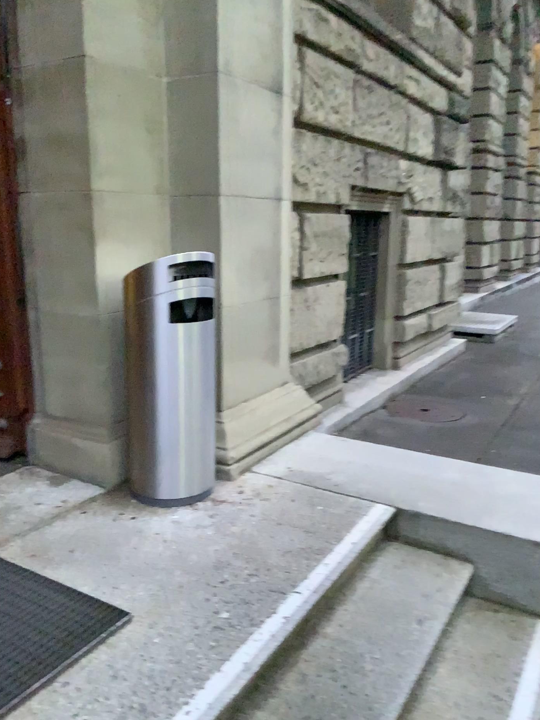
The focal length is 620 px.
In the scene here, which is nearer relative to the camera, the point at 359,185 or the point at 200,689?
the point at 200,689

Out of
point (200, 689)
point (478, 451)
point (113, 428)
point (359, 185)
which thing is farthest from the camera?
point (359, 185)

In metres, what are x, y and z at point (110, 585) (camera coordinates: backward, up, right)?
(-2.01, -0.73, -0.52)

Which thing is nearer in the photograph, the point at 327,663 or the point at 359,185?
the point at 327,663

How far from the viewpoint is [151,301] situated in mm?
2388

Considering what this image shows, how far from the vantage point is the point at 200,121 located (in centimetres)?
276

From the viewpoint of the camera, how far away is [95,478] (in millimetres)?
2726

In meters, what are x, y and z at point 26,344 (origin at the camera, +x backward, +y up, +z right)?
(-2.96, 0.07, -1.17)

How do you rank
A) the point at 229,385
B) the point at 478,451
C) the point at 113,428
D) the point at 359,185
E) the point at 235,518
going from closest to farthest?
the point at 235,518 → the point at 113,428 → the point at 229,385 → the point at 478,451 → the point at 359,185

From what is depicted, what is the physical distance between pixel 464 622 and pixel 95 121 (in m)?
2.43

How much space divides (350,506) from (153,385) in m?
0.98

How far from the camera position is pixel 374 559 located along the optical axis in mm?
2470

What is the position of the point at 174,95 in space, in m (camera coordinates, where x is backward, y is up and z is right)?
(-2.77, 1.19, -0.43)

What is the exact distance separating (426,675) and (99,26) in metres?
2.69

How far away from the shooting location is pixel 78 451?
2.78 m

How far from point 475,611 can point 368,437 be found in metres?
2.22

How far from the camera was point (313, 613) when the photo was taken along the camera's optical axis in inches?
83.5

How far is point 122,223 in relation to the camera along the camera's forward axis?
8.75 ft

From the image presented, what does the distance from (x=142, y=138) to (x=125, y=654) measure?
203 cm

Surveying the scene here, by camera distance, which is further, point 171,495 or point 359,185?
point 359,185

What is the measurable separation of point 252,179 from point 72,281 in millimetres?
967

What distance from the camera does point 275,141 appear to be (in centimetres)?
309

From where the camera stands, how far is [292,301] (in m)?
4.10
